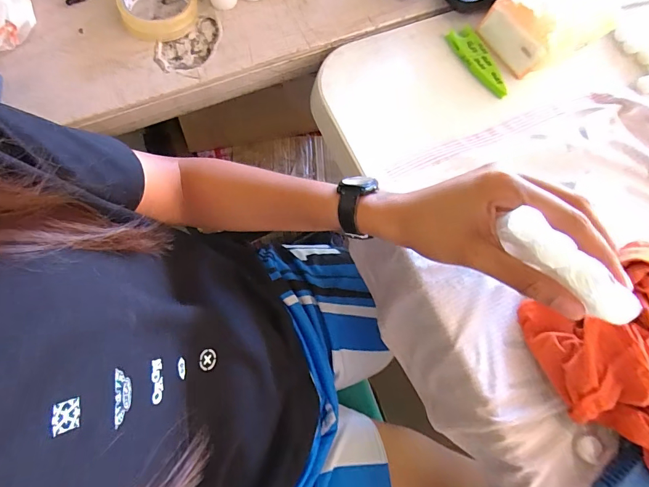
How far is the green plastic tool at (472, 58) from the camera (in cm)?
45.9
